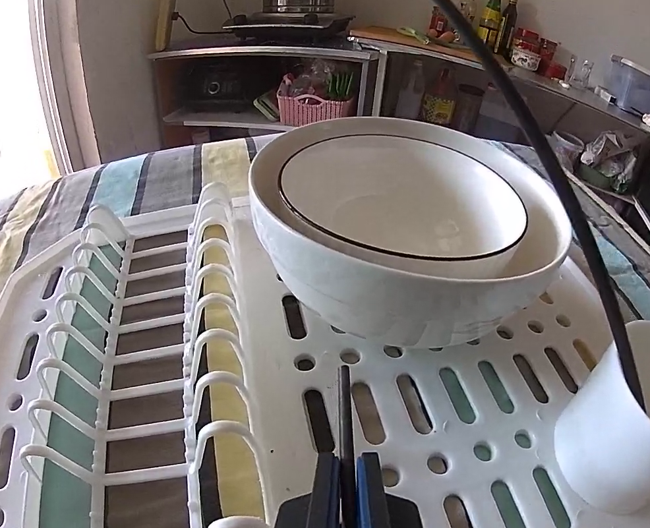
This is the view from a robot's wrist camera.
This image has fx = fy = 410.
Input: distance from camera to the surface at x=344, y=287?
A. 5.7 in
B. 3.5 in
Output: A.
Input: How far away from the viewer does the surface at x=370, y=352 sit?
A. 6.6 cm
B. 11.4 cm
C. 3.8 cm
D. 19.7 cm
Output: D.
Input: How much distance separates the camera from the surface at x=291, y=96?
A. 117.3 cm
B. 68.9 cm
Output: A.
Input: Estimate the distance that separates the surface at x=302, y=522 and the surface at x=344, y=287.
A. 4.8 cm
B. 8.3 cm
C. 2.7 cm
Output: B.
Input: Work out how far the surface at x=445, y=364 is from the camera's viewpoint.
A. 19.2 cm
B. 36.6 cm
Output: A.
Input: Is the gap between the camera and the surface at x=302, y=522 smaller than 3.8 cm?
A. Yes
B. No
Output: B.
